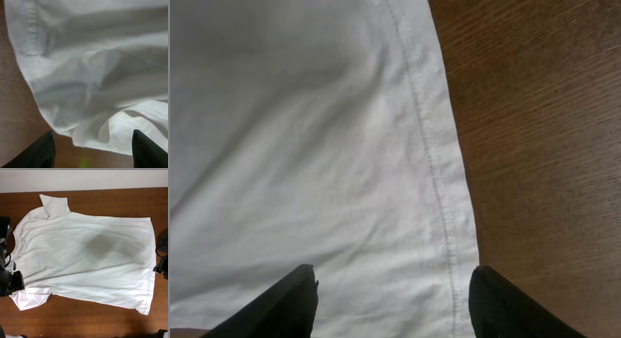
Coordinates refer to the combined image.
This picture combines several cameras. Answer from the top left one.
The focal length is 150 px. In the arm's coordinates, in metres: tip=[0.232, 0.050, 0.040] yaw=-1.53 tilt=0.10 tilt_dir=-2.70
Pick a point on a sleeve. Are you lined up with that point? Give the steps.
Sleeve: pixel (53, 101)
Spot straight below the gripper: (92, 96)
Offset right in the picture ≈ -0.034 m
Offset up in the picture ≈ -0.006 m
Picture right, in the arm's axes = (cos(yaw), sin(yaw)) = (cos(-1.53), sin(-1.53)) = (0.041, -0.999)
Picture up, in the arm's axes = (-sin(yaw), cos(yaw)) = (0.999, 0.041)
Move = offset right × picture right + offset up × picture up = -0.034 × (0.041, -0.999) + (-0.006) × (0.999, 0.041) = (-0.007, 0.034) m
New position = tip + move = (0.232, 0.050) + (-0.007, 0.034) = (0.225, 0.084) m
Distance to move = √((-0.007)² + 0.034²) = 0.035 m
Lined up (within 0.02 m)? 0.035 ≥ 0.02, so no
